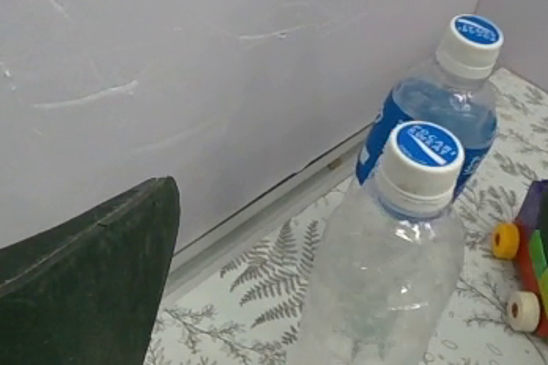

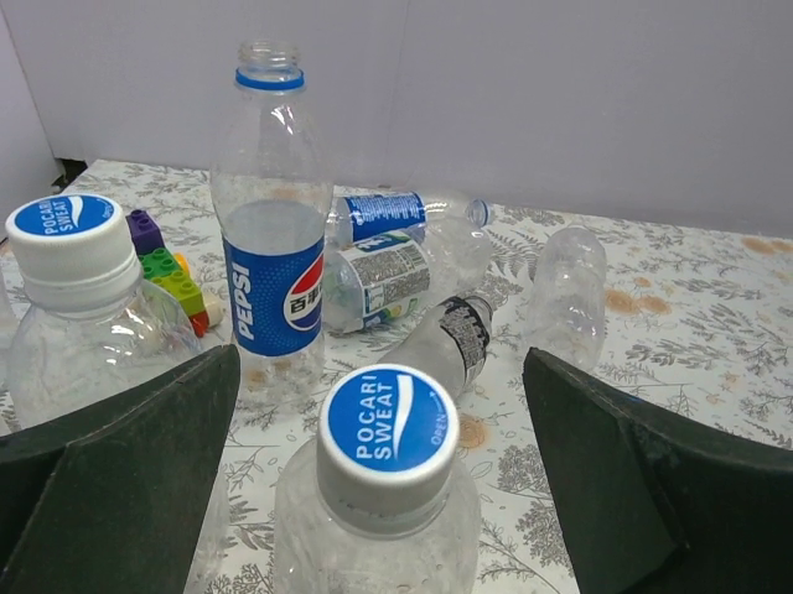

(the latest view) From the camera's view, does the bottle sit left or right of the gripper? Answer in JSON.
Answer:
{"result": "left"}
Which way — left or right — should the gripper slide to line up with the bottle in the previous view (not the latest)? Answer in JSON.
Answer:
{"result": "right"}
